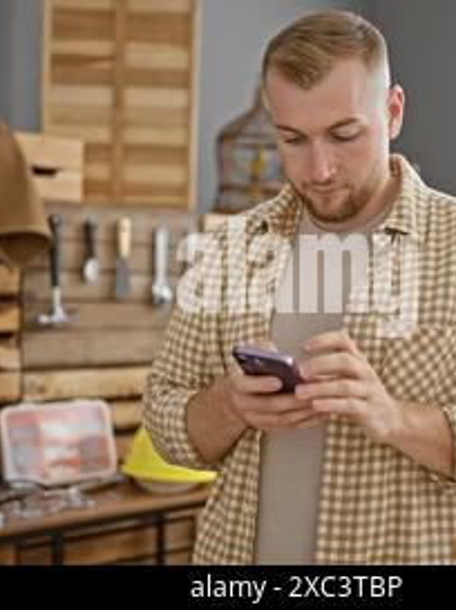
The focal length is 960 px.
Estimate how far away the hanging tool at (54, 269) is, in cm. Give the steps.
Opposite edges: (52, 214), (52, 326)
Real size parallel to the image plane: about 32.1 cm
Size in pixels = 326 - 214 = 112 px
Distance = focal length * real size / size in pixels = 960 * 32.1 / 112 = 275.1 cm
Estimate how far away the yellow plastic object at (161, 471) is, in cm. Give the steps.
Opposite edges: (135, 432), (213, 481)
Real size parallel to the image plane: about 25.7 cm
Size in pixels = sqrt((213 - 135)^2 + (481 - 432)^2) = 92 px
Distance = focal length * real size / size in pixels = 960 * 25.7 / 92 = 268.2 cm
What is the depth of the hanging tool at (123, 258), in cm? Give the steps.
Opposite edges: (123, 217), (121, 299)
Real size parallel to the image plane: about 25.0 cm
Size in pixels = sqrt((123 - 121)^2 + (299 - 217)^2) = 82 px
Distance = focal length * real size / size in pixels = 960 * 25.0 / 82 = 292.7 cm
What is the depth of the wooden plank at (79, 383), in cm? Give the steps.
Opposite edges: (24, 386), (146, 380)
Real size parallel to the image plane: about 36.2 cm
Size in pixels = sqrt((146 - 24)^2 + (386 - 380)^2) = 122 px
Distance = focal length * real size / size in pixels = 960 * 36.2 / 122 = 284.9 cm
